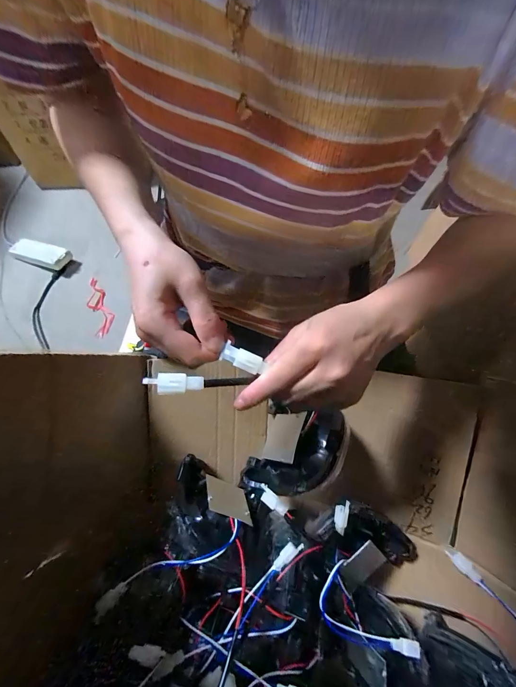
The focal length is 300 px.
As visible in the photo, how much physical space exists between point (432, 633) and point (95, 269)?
1202 mm

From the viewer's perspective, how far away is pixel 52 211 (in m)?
1.208

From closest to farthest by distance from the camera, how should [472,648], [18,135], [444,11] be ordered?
[444,11] → [472,648] → [18,135]

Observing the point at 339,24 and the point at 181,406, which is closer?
the point at 339,24

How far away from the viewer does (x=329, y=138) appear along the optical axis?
18.3 cm

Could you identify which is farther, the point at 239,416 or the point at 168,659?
the point at 239,416

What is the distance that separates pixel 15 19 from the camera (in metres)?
0.201

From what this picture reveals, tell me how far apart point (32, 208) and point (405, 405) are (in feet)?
4.897

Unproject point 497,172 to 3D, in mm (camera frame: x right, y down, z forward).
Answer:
(159, -111, 208)

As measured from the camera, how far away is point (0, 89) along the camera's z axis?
96.0 cm

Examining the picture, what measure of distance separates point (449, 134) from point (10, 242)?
1312mm

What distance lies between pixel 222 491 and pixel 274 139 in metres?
0.435

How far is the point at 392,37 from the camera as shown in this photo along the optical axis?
0.154 metres

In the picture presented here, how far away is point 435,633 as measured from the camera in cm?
33.4

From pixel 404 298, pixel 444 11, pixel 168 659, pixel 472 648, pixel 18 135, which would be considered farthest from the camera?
pixel 18 135

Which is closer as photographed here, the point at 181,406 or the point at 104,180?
the point at 104,180

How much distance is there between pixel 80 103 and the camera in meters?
0.246

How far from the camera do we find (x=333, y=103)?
17.4 cm

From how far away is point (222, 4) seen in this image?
162 millimetres

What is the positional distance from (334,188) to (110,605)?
413mm

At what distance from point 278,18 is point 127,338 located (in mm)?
638

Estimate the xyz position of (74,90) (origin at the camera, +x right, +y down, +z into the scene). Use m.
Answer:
(-0.140, -0.190, 0.242)

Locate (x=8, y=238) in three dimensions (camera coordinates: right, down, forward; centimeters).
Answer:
(-86.4, -35.1, 105.8)
